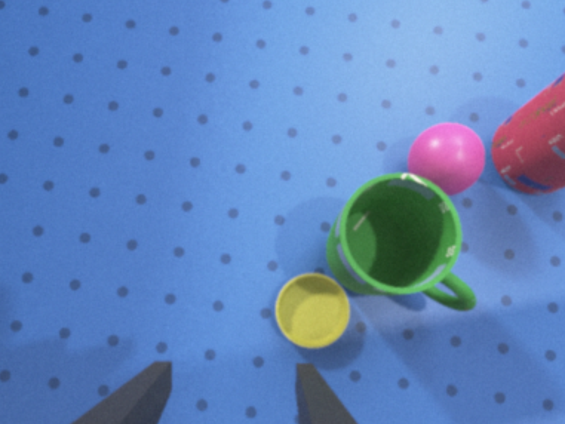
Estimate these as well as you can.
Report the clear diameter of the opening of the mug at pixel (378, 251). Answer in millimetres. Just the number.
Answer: 72
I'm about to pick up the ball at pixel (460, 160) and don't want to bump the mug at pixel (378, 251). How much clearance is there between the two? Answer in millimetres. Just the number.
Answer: 22
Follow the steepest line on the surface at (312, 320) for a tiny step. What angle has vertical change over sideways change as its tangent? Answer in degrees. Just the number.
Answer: 0
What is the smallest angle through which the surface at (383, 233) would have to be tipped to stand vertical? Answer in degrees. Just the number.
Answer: 90
